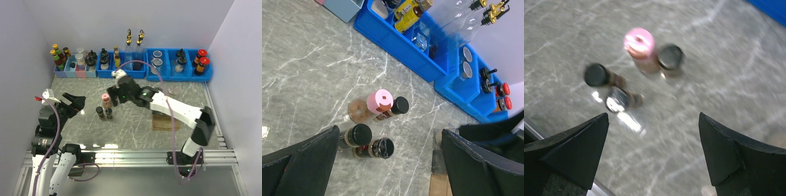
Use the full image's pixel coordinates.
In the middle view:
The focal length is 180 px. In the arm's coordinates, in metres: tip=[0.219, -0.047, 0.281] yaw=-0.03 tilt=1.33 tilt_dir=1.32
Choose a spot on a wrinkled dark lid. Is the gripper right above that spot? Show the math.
Wrinkled dark lid: pixel (382, 148)
Where the gripper would land: (300, 156)
Offset right in the image ≈ 0.116 m
Offset up in the image ≈ 0.016 m
Image right, in the arm's axes = (cos(yaw), sin(yaw)) = (cos(-0.03), sin(-0.03)) = (1.000, -0.030)
Image up, in the arm's axes = (-sin(yaw), cos(yaw)) = (0.030, 1.000)
Move = offset right × image right + offset up × image up = 0.116 × (1.000, -0.030) + 0.016 × (0.030, 1.000) = (0.116, 0.013) m
Target = tip + move = (0.219, -0.047) + (0.116, 0.013) = (0.335, -0.034) m
Length of the move = √(0.116² + 0.013²) = 0.117 m
Lined up (within 0.02 m)? 0.117 ≥ 0.02, so no
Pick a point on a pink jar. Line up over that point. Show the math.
Pink jar: pixel (379, 101)
Where the gripper would land: (300, 156)
Offset right in the image ≈ 0.101 m
Offset up in the image ≈ 0.110 m
Image right, in the arm's axes = (cos(yaw), sin(yaw)) = (cos(-0.03), sin(-0.03)) = (1.000, -0.030)
Image up, in the arm's axes = (-sin(yaw), cos(yaw)) = (0.030, 1.000)
Move = offset right × image right + offset up × image up = 0.101 × (1.000, -0.030) + 0.110 × (0.030, 1.000) = (0.104, 0.107) m
Target = tip + move = (0.219, -0.047) + (0.104, 0.107) = (0.323, 0.060) m
Length of the move = √(0.104² + 0.107²) = 0.149 m
Already lined up (within 0.02 m)? 0.149 ≥ 0.02, so no
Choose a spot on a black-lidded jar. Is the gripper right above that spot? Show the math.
Black-lidded jar: pixel (399, 105)
Where the gripper would land: (300, 156)
Offset right in the image ≈ 0.157 m
Offset up in the image ≈ 0.118 m
Image right, in the arm's axes = (cos(yaw), sin(yaw)) = (cos(-0.03), sin(-0.03)) = (1.000, -0.030)
Image up, in the arm's axes = (-sin(yaw), cos(yaw)) = (0.030, 1.000)
Move = offset right × image right + offset up × image up = 0.157 × (1.000, -0.030) + 0.118 × (0.030, 1.000) = (0.161, 0.113) m
Target = tip + move = (0.219, -0.047) + (0.161, 0.113) = (0.380, 0.066) m
Length of the move = √(0.161² + 0.113²) = 0.197 m
Lined up (within 0.02 m)? 0.197 ≥ 0.02, so no
